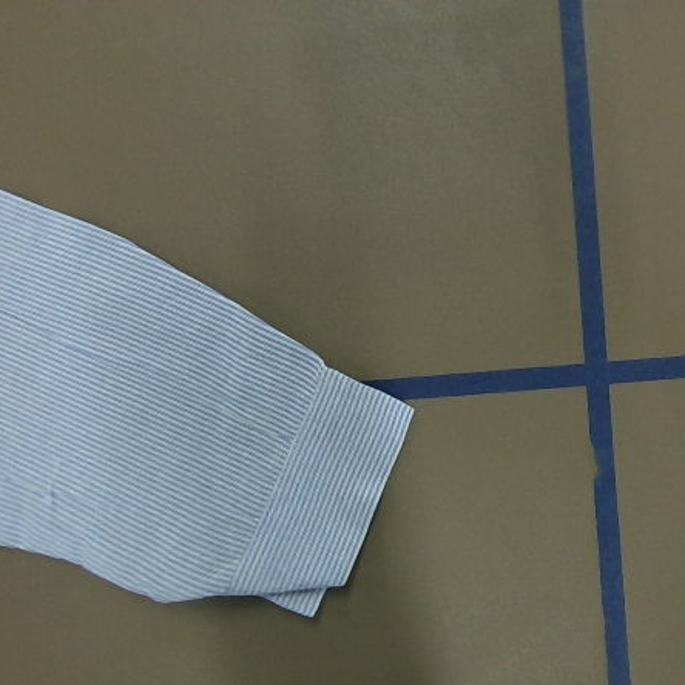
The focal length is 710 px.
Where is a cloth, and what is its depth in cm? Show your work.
Pixel: (144, 435)
Edge pixels: (72, 561), (184, 275)
Size in the image = sqrt((184 - 72)^2 + (561 - 275)^2) = 307 px
True size: about 13.5 cm
Distance = focal length * true size / size in the image = 710 * 13.5 / 307 = 31.2 cm
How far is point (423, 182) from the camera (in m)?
0.311
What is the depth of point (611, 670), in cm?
31.4
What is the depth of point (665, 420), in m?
0.311
